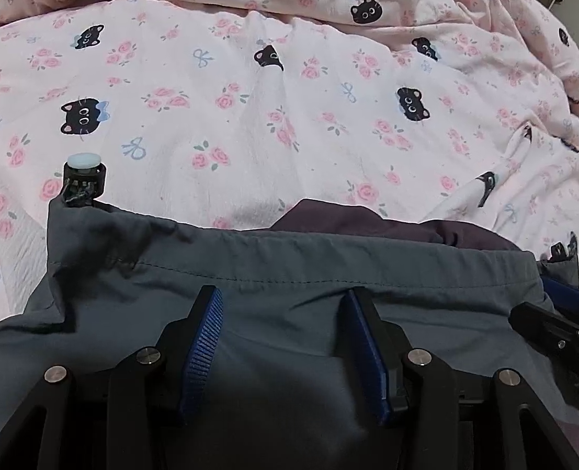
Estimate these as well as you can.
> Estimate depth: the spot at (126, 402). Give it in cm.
6.2 centimeters.
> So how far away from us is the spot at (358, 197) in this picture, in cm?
17.5 centimeters.
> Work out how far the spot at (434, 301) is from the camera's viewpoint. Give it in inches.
5.3 inches.
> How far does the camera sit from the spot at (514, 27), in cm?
30.4 centimeters.
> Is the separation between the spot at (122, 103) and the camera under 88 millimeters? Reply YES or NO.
NO.
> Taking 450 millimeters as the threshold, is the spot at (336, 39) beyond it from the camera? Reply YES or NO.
NO.
